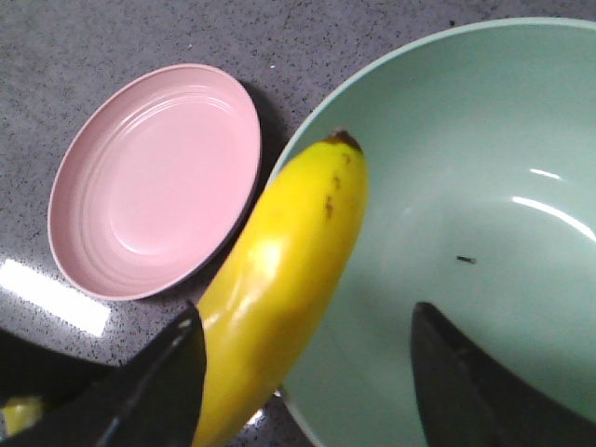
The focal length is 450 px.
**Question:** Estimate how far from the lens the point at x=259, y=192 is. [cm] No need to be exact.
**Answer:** 34

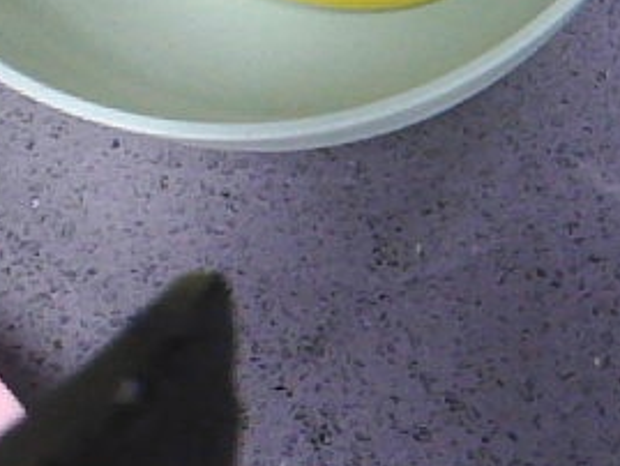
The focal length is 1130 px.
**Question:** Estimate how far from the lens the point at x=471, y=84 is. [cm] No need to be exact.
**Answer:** 22

